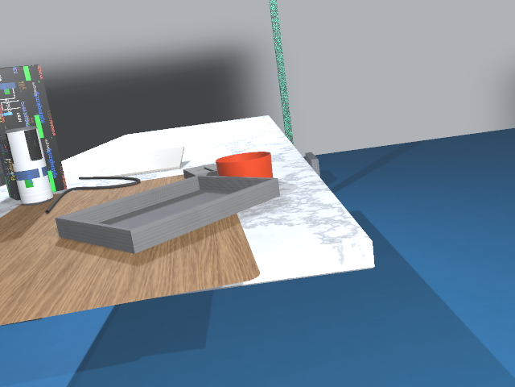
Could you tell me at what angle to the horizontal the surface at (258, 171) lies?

88 deg

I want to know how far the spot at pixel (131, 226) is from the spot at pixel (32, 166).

34.1 cm

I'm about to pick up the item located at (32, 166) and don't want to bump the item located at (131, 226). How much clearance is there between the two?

25.8 cm

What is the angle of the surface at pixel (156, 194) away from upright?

0 deg

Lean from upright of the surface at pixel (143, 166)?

78 deg

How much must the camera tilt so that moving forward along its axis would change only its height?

78 deg

